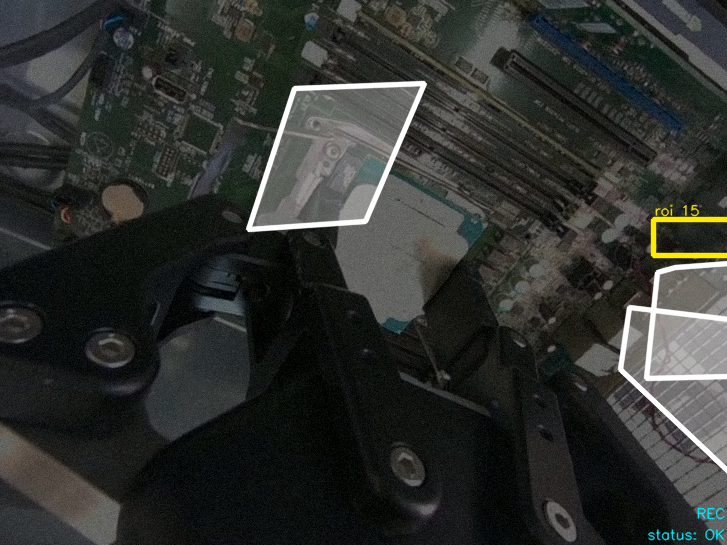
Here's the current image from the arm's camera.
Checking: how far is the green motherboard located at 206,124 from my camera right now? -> 209 millimeters from the camera.
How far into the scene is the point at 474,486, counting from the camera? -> It's roughly 75 millimeters from the lens.
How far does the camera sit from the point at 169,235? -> The depth is 92 millimeters.
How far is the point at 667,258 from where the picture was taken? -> Roughly 241 millimeters from the viewpoint.
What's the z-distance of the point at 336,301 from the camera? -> The point at 336,301 sits about 92 millimeters away.
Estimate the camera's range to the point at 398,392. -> Roughly 77 millimeters from the viewpoint.
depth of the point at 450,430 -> That's 85 millimeters.
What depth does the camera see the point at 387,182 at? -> 138 millimeters from the camera.
